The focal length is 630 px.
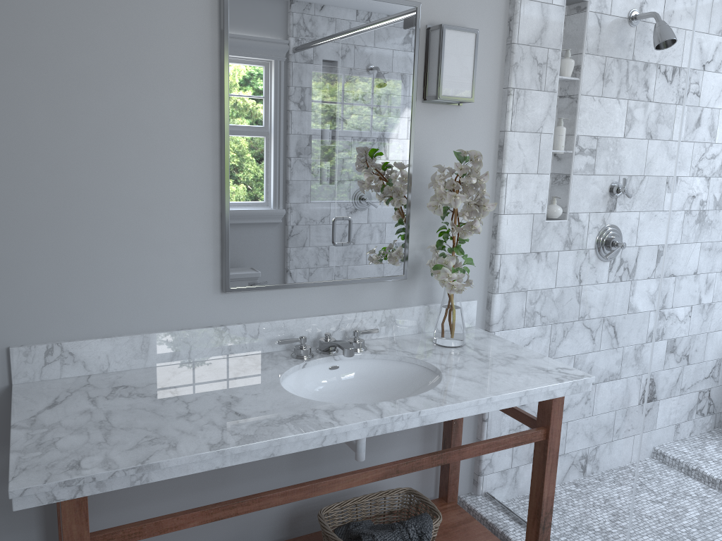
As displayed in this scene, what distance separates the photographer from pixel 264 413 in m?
1.65

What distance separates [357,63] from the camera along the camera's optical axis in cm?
209

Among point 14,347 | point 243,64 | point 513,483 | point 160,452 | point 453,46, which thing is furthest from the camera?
point 513,483

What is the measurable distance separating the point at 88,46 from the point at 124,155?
0.31 meters

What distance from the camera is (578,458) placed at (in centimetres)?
451

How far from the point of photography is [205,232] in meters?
1.98

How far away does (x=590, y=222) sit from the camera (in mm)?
4941

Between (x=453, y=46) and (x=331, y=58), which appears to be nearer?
(x=331, y=58)

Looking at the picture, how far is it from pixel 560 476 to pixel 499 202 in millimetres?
2883

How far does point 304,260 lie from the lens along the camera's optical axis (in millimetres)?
2132

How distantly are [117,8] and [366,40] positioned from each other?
0.78m

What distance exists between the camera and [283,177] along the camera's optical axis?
204 centimetres

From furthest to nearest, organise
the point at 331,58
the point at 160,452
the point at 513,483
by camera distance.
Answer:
1. the point at 513,483
2. the point at 331,58
3. the point at 160,452

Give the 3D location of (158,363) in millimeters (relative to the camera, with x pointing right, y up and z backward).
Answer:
(-636, -292, -1967)

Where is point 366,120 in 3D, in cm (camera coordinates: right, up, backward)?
(2, 51, -214)

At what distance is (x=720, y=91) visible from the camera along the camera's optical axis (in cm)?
511

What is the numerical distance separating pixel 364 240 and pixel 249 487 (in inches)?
38.2

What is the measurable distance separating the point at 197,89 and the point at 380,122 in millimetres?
628

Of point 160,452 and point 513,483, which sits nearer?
point 160,452

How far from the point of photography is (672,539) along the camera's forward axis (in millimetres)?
3650

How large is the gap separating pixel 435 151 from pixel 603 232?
3.01m

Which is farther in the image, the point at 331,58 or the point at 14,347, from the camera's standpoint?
the point at 331,58

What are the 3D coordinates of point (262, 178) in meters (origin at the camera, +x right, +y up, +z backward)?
(-0.32, 0.30, -2.01)
